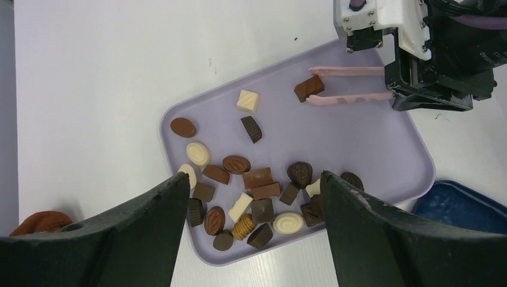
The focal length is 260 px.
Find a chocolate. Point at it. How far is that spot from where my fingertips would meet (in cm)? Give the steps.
Where the fingertips would meet: at (254, 176), depth ≈ 14.9 cm
Chocolate: at (252, 128), depth ≈ 33.7 cm
Ahead = object depth - fingertip depth = 33.7 - 14.9 = 18.8 cm
Right of the fingertips ≈ -0.4 cm
Down from the fingertips ≈ -4.0 cm
Distance = √(ahead² + right² + down²) = √(18.8² + (-0.4)² + (-4.0)²) = 19.2 cm
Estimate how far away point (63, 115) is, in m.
0.397
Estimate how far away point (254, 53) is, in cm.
36.7
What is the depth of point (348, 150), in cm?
32.4
